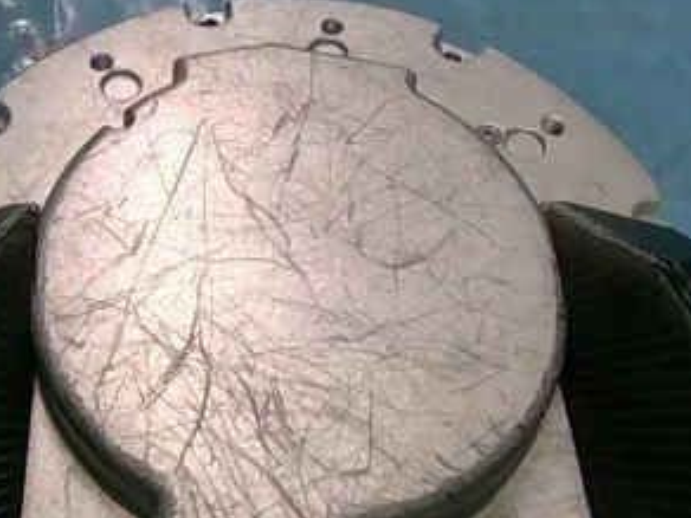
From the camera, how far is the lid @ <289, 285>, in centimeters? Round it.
About 9 centimeters from the camera.
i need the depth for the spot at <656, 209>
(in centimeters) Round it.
Its depth is about 11 centimeters.
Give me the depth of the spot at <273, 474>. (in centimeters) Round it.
About 8 centimeters.
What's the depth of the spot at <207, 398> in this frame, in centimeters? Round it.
8 centimeters.
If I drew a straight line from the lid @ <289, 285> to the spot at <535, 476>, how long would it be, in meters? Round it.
I'd say 0.03 meters.
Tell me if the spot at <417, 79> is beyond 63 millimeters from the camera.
Yes
